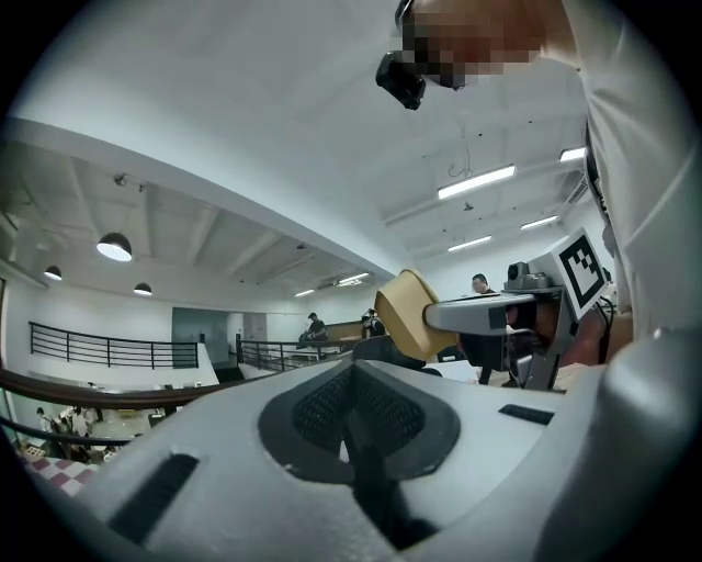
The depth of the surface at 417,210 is 365 centimetres.
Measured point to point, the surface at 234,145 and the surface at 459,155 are 337 centimetres apart.
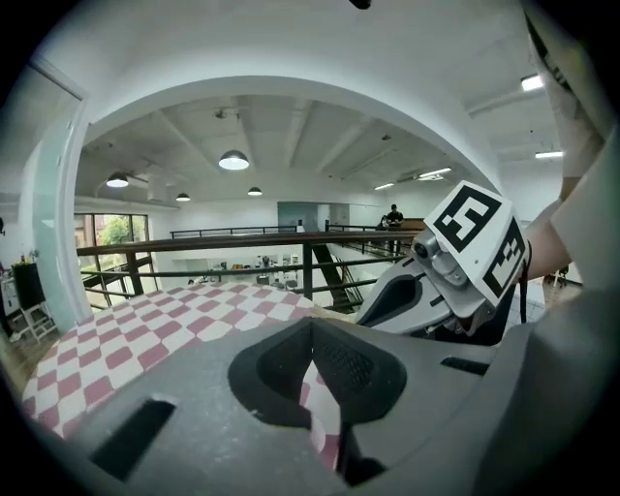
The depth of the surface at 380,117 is 114 centimetres.
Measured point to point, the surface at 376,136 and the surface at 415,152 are 163 centimetres apart.
